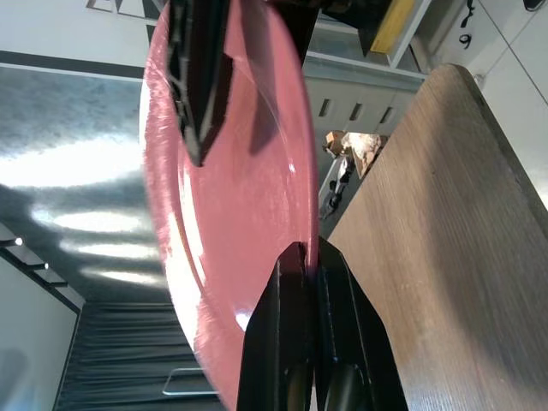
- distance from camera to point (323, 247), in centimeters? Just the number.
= 9.0
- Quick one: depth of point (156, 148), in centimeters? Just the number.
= 22.2
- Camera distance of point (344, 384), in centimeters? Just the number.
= 6.4
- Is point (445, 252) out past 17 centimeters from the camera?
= Yes
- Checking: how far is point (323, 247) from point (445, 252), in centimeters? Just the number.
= 16.1
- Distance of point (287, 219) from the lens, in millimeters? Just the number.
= 124
